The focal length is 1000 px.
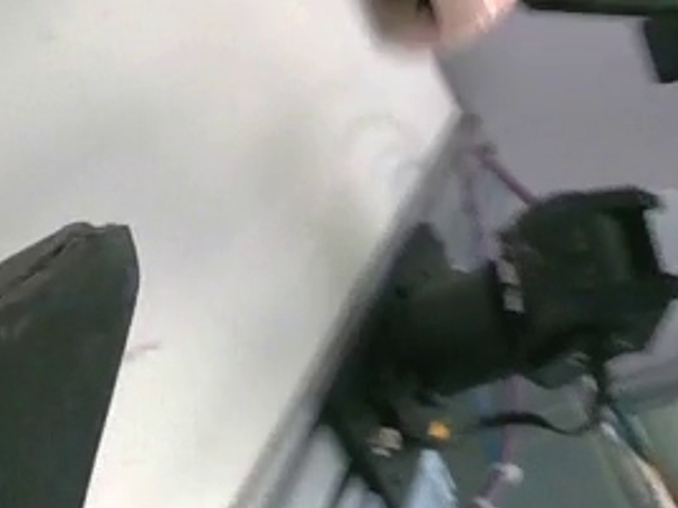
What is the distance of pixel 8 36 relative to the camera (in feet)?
1.178

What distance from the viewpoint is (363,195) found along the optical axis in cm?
57.5

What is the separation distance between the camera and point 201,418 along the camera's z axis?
39.0 centimetres

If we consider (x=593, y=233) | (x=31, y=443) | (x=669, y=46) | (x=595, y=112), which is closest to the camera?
(x=31, y=443)

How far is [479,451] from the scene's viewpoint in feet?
1.939

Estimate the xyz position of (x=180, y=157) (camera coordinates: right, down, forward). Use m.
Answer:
(-0.067, -0.042, 0.429)

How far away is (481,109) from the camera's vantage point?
0.805 m

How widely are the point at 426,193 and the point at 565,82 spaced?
0.194 meters

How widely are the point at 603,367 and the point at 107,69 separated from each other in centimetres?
27.3

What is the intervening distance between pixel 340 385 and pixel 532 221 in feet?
0.409

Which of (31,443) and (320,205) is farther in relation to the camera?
(320,205)

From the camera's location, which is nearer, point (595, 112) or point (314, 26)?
point (314, 26)

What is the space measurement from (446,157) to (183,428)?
1.257ft

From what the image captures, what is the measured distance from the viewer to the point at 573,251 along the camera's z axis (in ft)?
1.566

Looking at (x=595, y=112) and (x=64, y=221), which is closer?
(x=64, y=221)

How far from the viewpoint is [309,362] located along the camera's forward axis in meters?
0.469

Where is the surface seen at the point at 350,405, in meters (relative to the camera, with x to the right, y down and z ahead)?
(0.006, 0.070, 0.479)

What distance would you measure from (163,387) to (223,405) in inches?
1.40

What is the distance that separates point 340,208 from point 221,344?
0.500 feet

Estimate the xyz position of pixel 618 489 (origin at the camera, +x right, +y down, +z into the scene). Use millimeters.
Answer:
(227, 189, 821)

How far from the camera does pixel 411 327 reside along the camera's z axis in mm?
532

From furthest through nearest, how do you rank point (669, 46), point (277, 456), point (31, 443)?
1. point (277, 456)
2. point (669, 46)
3. point (31, 443)

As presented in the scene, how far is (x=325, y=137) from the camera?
1.826 ft
